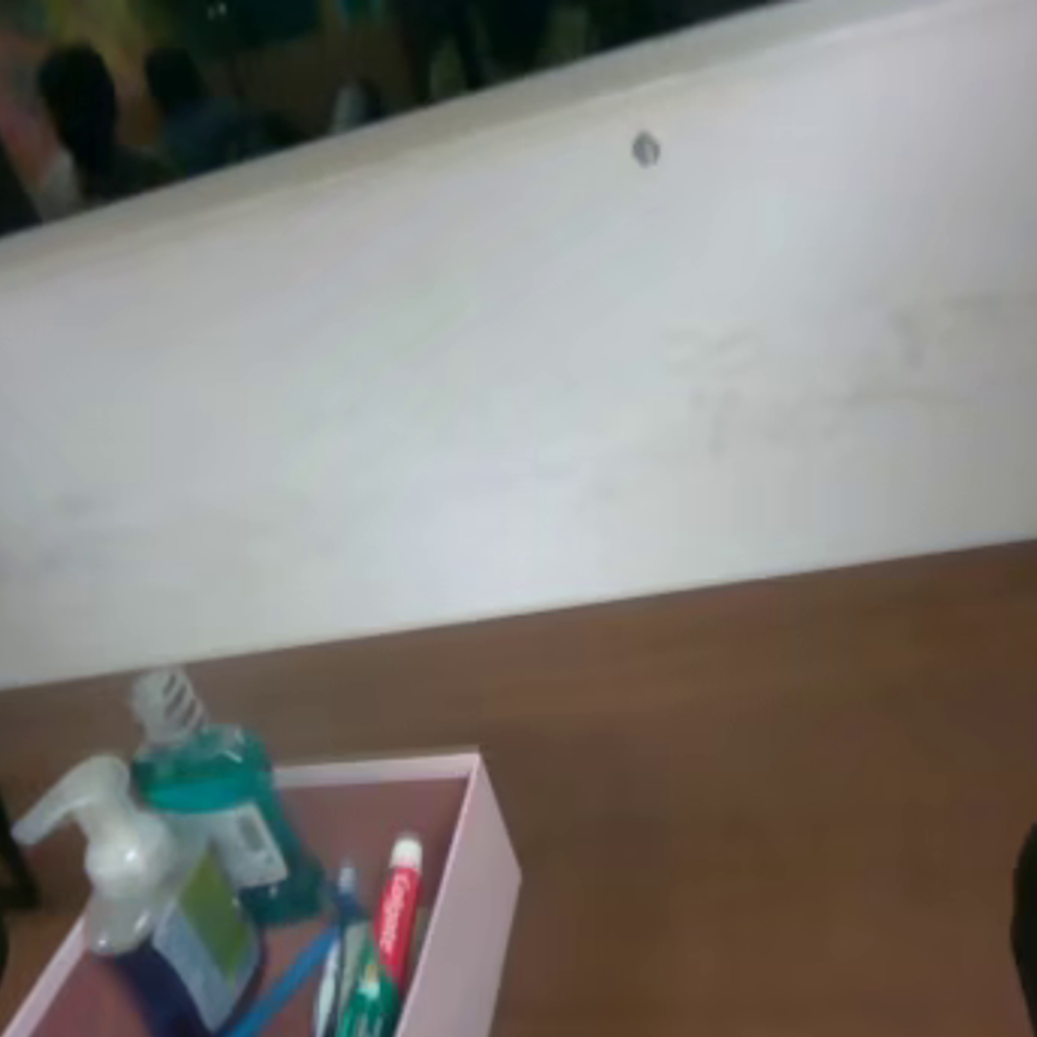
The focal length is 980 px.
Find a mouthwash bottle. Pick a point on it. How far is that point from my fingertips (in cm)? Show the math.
Where the fingertips would meet: pixel (465, 898), depth ≈ 9.5 cm
Mouthwash bottle: pixel (206, 773), depth ≈ 51.6 cm
Ahead = object depth − fingertip depth = 51.6 − 9.5 = 42.1 cm
Right of the fingertips ≈ -13.8 cm
Down from the fingertips ≈ 8.9 cm
Straight-line distance = √(ahead² + right² + down²) = √(42.1² + (-13.8)² + 8.9²) = 45.2 cm
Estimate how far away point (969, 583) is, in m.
0.688
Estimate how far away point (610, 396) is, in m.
0.718
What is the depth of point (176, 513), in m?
0.830
